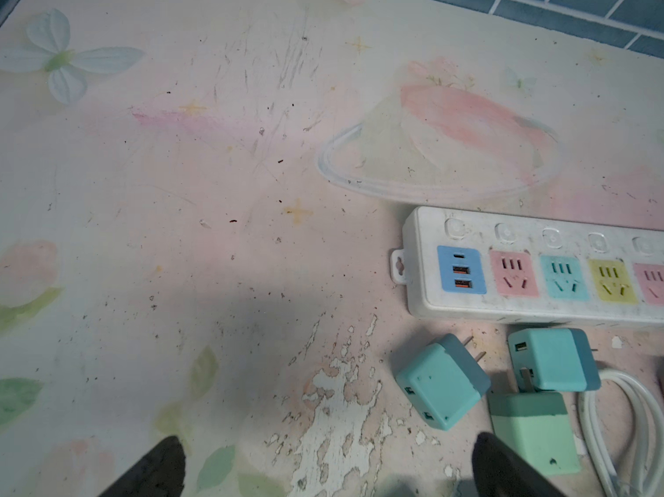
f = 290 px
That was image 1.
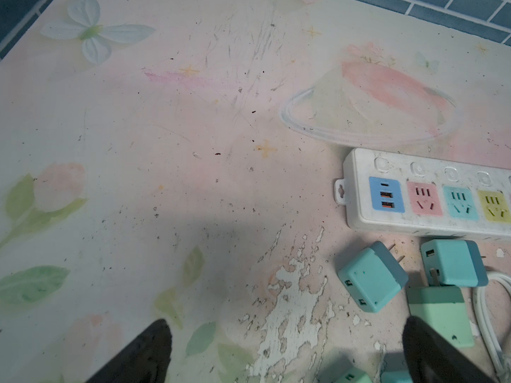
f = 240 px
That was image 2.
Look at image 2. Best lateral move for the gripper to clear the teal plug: left.
